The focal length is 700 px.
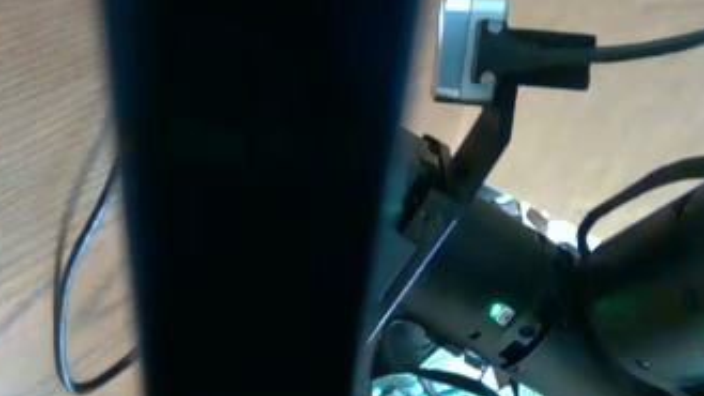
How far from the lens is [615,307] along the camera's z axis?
0.255 m

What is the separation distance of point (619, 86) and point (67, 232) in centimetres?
74.9

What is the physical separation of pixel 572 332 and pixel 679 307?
47 mm

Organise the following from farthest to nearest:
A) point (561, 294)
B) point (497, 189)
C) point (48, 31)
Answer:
point (497, 189)
point (561, 294)
point (48, 31)

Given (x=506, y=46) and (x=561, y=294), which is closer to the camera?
(x=506, y=46)

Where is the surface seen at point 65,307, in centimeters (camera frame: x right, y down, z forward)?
(-14.4, 5.5, 33.4)

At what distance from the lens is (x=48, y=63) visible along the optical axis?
0.246 metres

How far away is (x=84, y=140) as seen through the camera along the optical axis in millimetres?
287

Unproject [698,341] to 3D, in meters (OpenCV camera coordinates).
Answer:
(0.106, 0.044, 0.237)

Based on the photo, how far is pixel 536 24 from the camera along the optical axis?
91.1 cm

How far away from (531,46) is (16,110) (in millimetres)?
188

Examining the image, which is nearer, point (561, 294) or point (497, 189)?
point (561, 294)

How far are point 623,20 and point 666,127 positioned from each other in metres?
0.136

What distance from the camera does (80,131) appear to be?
281 mm

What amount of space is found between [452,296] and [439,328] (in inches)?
0.63

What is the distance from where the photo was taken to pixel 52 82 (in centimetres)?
25.2

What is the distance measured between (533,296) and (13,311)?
0.221 metres

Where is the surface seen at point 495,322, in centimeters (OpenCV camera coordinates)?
(5.3, 4.7, 27.8)

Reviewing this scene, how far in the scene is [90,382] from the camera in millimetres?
396

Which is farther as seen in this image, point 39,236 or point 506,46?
point 39,236

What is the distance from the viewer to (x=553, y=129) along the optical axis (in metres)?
0.950

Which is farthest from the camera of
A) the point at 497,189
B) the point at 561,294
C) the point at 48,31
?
the point at 497,189

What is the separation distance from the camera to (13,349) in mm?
311
